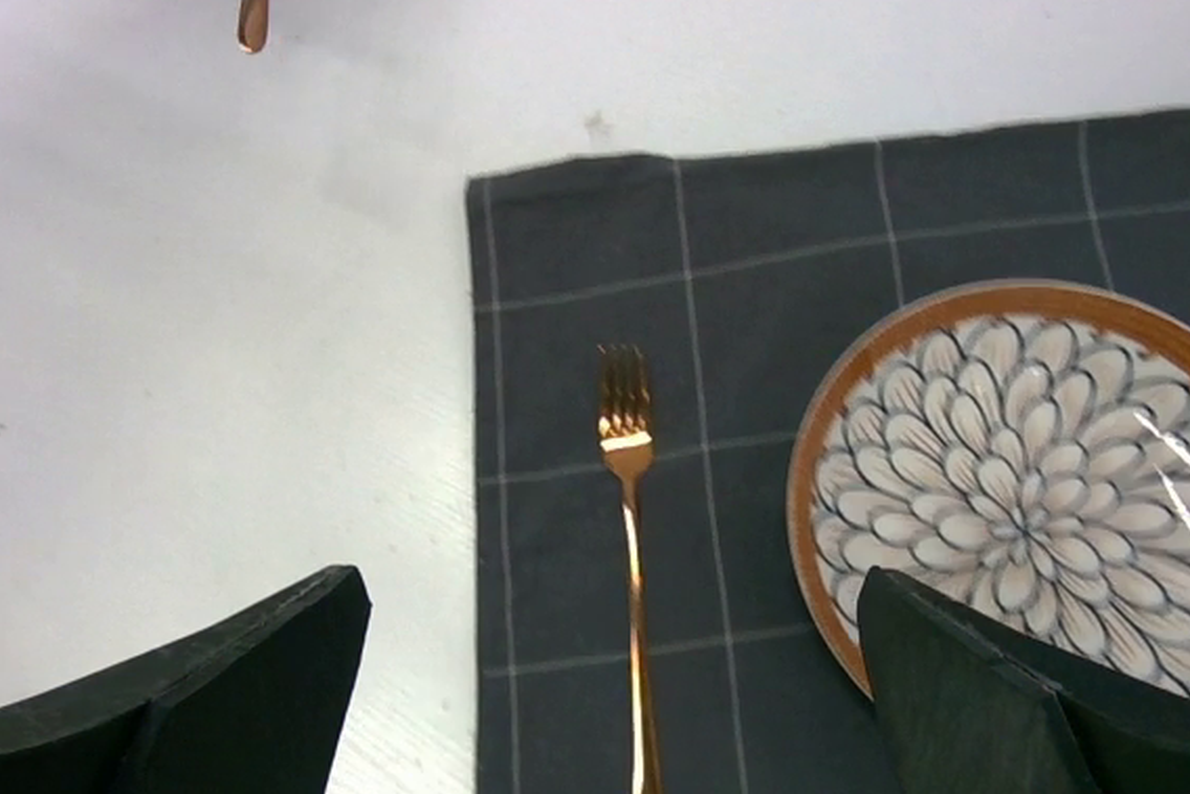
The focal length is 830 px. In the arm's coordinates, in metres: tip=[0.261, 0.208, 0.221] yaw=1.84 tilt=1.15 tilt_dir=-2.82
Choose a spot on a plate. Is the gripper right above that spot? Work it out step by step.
Plate: at (1033, 495)
Going straight down, the gripper lands at: (666, 660)
Gap right in the picture ~ 0.160 m
Gap up in the picture ~ 0.067 m
Picture right, in the arm's axes = (cos(yaw), sin(yaw)) = (cos(1.84), sin(1.84)) = (-0.266, 0.964)
Picture up, in the arm's axes = (-sin(yaw), cos(yaw)) = (-0.964, -0.266)
Move = gap right * picture right + gap up * picture up = 0.160 * (-0.266, 0.964) + 0.067 * (-0.964, -0.266) = (-0.107, 0.136) m
Target = tip + move = (0.261, 0.208) + (-0.107, 0.136) = (0.154, 0.344) m
Distance to move = sqrt((-0.107)**2 + 0.136**2) = 0.173 m
Lined up (within 0.02 m)? 0.173 >= 0.02, so no
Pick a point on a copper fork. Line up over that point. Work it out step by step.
Copper fork: at (633, 600)
Going straight down, the gripper lands at: (666, 660)
Gap right in the picture ~ -0.014 m
Gap up in the picture ~ 0.026 m
Picture right, in the arm's axes = (cos(yaw), sin(yaw)) = (cos(1.84), sin(1.84)) = (-0.266, 0.964)
Picture up, in the arm's axes = (-sin(yaw), cos(yaw)) = (-0.964, -0.266)
Move = gap right * picture right + gap up * picture up = -0.014 * (-0.266, 0.964) + 0.026 * (-0.964, -0.266) = (-0.021, -0.020) m
Target = tip + move = (0.261, 0.208) + (-0.021, -0.020) = (0.240, 0.188) m
Distance to move = sqrt((-0.021)**2 + (-0.020)**2) = 0.029 m
Lined up before the move (within 0.02 m)? 0.029 >= 0.02, so no
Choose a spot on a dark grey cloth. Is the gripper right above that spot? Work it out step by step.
Dark grey cloth: at (782, 283)
Going straight down, the gripper lands at: (666, 660)
Gap right in the picture ~ 0.059 m
Gap up in the picture ~ 0.175 m
Picture right, in the arm's axes = (cos(yaw), sin(yaw)) = (cos(1.84), sin(1.84)) = (-0.266, 0.964)
Picture up, in the arm's axes = (-sin(yaw), cos(yaw)) = (-0.964, -0.266)
Move = gap right * picture right + gap up * picture up = 0.059 * (-0.266, 0.964) + 0.175 * (-0.964, -0.266) = (-0.184, 0.010) m
Target = tip + move = (0.261, 0.208) + (-0.184, 0.010) = (0.077, 0.218) m
Distance to move = sqrt((-0.184)**2 + 0.010**2) = 0.184 m
Lined up (within 0.02 m)? 0.184 >= 0.02, so no
